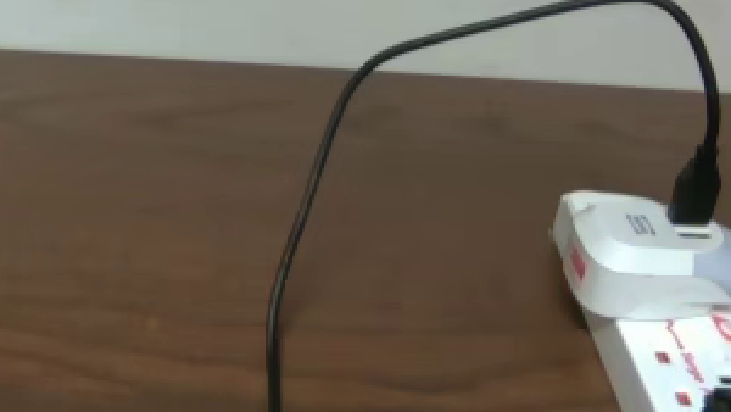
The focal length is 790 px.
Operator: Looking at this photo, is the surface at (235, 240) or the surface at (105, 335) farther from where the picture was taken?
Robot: The surface at (235, 240).
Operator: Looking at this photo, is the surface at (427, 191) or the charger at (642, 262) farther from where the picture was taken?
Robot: The surface at (427, 191).
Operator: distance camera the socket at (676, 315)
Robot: 34.7 centimeters.
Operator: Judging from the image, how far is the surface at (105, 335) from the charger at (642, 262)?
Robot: 22.9 centimeters.
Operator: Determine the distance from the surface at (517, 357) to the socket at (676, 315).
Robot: 6.7 centimeters.
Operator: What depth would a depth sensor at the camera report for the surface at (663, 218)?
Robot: 35.3 centimeters.
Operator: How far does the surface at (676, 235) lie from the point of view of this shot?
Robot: 34.4 centimeters.
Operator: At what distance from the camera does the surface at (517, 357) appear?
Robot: 35.8 centimeters.
